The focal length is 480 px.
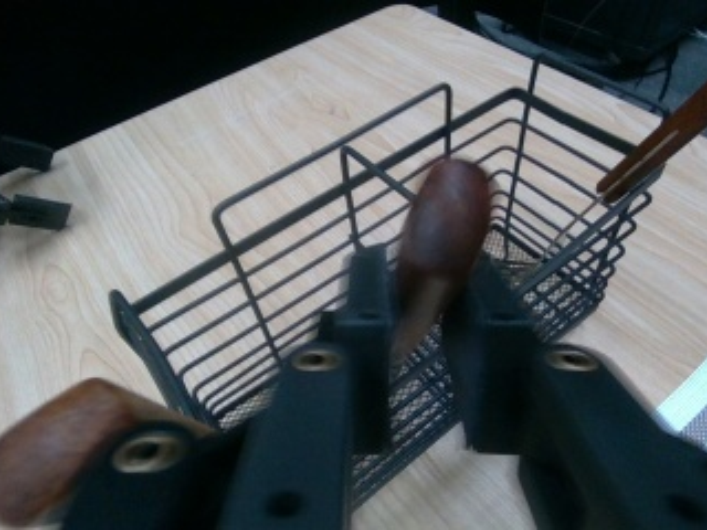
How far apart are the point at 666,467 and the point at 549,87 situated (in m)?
0.464

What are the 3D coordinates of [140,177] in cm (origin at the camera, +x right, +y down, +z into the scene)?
(-18.9, -7.7, 43.1)

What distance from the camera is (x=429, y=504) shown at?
0.235m

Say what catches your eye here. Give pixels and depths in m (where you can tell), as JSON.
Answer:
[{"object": "black wire basket", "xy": [365, 208]}, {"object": "wooden handle", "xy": [438, 250], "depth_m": 0.078}]

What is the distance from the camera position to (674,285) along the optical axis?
29.5 cm

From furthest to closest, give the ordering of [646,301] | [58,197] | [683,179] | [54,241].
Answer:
[58,197], [54,241], [683,179], [646,301]

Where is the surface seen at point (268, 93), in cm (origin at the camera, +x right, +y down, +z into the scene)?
(-8.7, -17.6, 49.5)

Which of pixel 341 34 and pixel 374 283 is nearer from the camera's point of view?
pixel 374 283

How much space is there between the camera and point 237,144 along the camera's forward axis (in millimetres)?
445

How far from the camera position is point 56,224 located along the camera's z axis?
1.268 feet

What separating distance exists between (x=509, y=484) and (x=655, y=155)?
0.168 m

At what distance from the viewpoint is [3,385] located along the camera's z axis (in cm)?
31.1

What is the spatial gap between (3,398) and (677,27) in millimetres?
1803

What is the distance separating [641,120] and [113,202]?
1.496ft

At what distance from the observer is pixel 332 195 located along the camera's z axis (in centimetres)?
19.8

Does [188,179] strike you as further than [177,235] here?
Yes

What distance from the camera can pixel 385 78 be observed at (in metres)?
0.487

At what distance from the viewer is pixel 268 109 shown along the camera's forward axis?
47.7 cm
